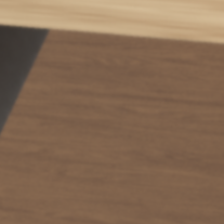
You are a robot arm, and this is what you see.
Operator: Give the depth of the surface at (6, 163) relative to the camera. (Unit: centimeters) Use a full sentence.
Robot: The surface at (6, 163) has a depth from the camera of 158 centimeters.
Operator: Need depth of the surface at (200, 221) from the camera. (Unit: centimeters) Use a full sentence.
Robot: The z-distance from the camera to the surface at (200, 221) is 162 centimeters.
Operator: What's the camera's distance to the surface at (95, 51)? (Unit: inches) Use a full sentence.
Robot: From where the picture was taken, the surface at (95, 51) is about 54 inches away.
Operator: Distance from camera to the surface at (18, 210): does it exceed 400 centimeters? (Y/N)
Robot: N.
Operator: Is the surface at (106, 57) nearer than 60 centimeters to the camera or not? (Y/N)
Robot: N.
